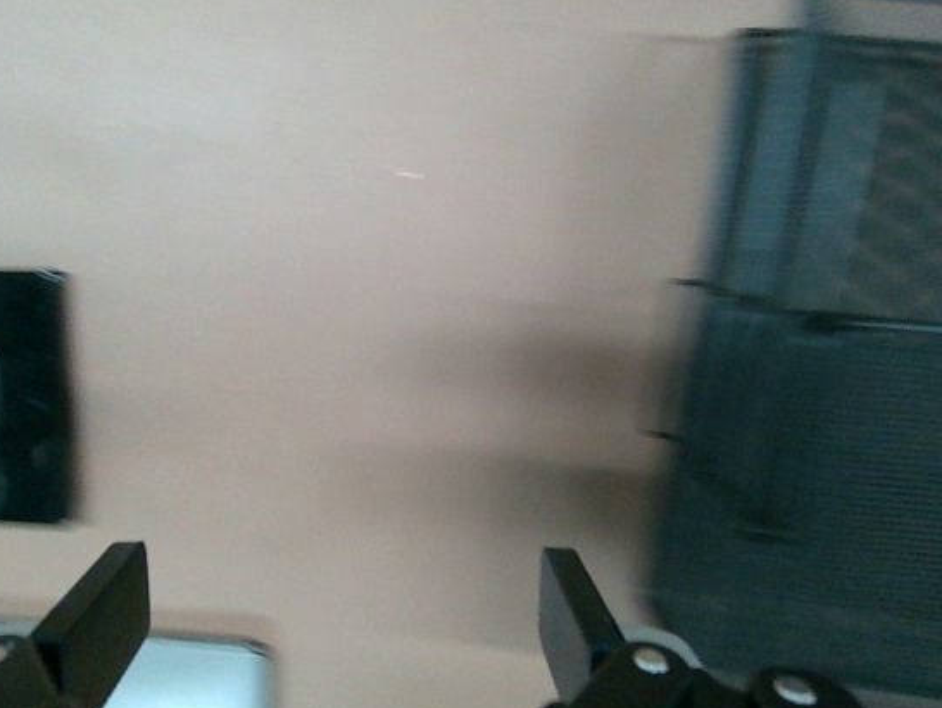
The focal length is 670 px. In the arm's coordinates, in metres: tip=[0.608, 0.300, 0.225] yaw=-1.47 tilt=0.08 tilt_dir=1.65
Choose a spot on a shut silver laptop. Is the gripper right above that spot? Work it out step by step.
Shut silver laptop: at (166, 684)
Going straight down, the gripper lands at: (401, 377)
Offset right in the picture ≈ -0.153 m
Offset up in the picture ≈ -0.202 m
Picture right, in the arm's axes = (cos(yaw), sin(yaw)) = (cos(-1.47), sin(-1.47)) = (0.101, -0.995)
Picture up, in the arm's axes = (-sin(yaw), cos(yaw)) = (0.995, 0.101)
Move = offset right * picture right + offset up * picture up = -0.153 * (0.101, -0.995) + (-0.202) * (0.995, 0.101) = (-0.216, 0.132) m
Target = tip + move = (0.608, 0.300) + (-0.216, 0.132) = (0.392, 0.432) m
Distance to move = sqrt((-0.216)^2 + 0.132^2) = 0.253 m
Lined up (within 0.02 m)? 0.253 >= 0.02, so no
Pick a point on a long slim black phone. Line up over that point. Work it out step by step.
Long slim black phone: at (11, 396)
Going straight down, the gripper lands at: (401, 377)
Offset right in the picture ≈ -0.241 m
Offset up in the picture ≈ -0.013 m
Picture right, in the arm's axes = (cos(yaw), sin(yaw)) = (cos(-1.47), sin(-1.47)) = (0.101, -0.995)
Picture up, in the arm's axes = (-sin(yaw), cos(yaw)) = (0.995, 0.101)
Move = offset right * picture right + offset up * picture up = -0.241 * (0.101, -0.995) + (-0.013) * (0.995, 0.101) = (-0.037, 0.238) m
Target = tip + move = (0.608, 0.300) + (-0.037, 0.238) = (0.571, 0.538) m
Distance to move = sqrt((-0.037)^2 + 0.238^2) = 0.241 m
Lined up before moving (within 0.02 m)? 0.241 >= 0.02, so no
